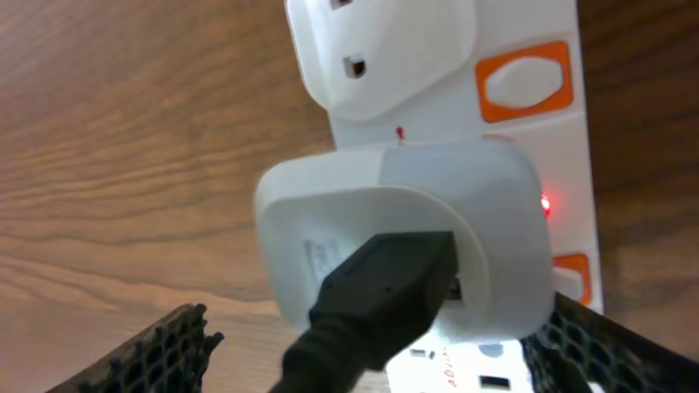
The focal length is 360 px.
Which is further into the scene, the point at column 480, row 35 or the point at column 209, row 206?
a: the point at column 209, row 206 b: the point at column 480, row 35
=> a
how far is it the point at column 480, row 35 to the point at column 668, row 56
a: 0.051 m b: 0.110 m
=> a
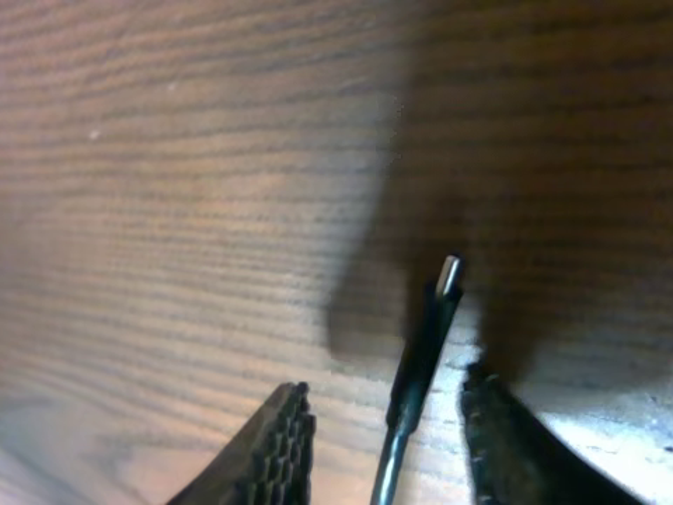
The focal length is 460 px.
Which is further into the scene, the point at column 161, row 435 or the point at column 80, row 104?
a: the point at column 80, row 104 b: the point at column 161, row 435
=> b
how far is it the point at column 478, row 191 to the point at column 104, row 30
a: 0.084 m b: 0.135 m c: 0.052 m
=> a
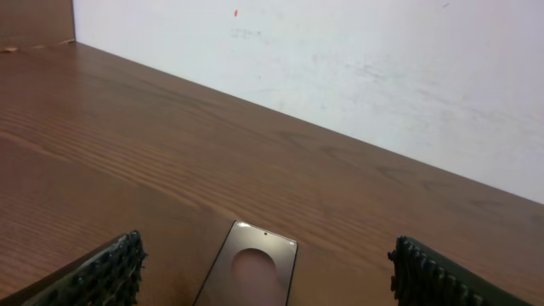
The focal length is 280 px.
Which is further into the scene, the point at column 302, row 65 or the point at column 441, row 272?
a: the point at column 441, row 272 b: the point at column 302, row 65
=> b
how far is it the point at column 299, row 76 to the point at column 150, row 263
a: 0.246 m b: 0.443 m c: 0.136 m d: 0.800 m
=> b
